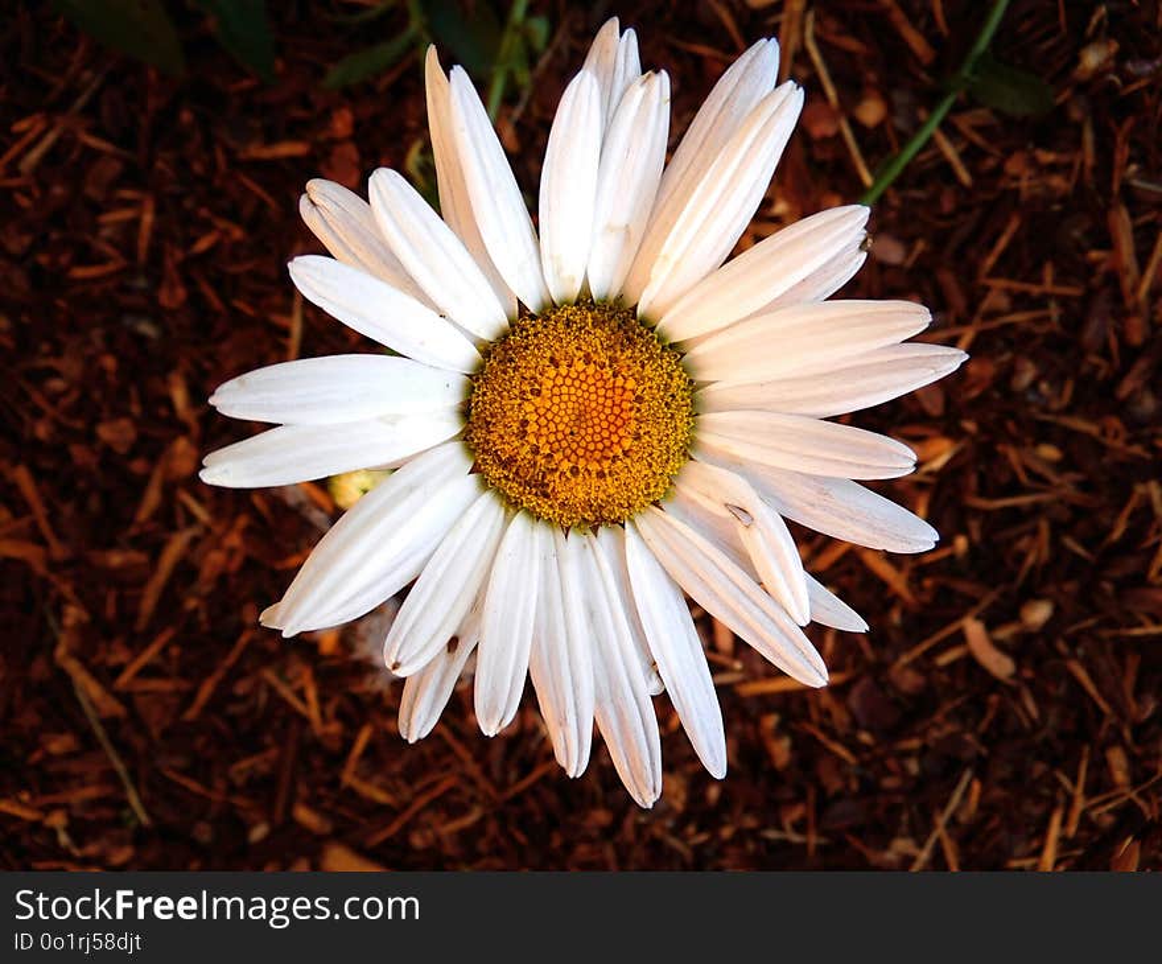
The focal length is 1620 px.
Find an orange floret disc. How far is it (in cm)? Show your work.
Position in the image: (581, 415)
Edge pixels: (470, 412), (692, 417)
Apparent size = √((692 - 470)² + (417 - 412)²) = 222 px
Real size ≈ 2.0 cm
Distance = focal length · real size / apparent size = 1620 · 2.0 / 222 = 14.6 cm
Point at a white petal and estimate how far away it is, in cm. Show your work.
Position in the image: (621, 686)
Edge pixels: (589, 538), (647, 807)
Apparent size = √((647 - 589)² + (807 - 538)²) = 275 px
Real size ≈ 2.5 cm
Distance = focal length · real size / apparent size = 1620 · 2.5 / 275 = 14.7 cm
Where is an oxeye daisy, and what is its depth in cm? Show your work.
Position in the image: (588, 411)
Edge pixels: (482, 728), (762, 41)
Apparent size = √((762 - 482)² + (728 - 41)²) = 742 px
Real size ≈ 6.5 cm
Distance = focal length · real size / apparent size = 1620 · 6.5 / 742 = 14.2 cm
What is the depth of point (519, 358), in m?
0.146
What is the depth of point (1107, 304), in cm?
19.0
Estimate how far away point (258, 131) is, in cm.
18.9
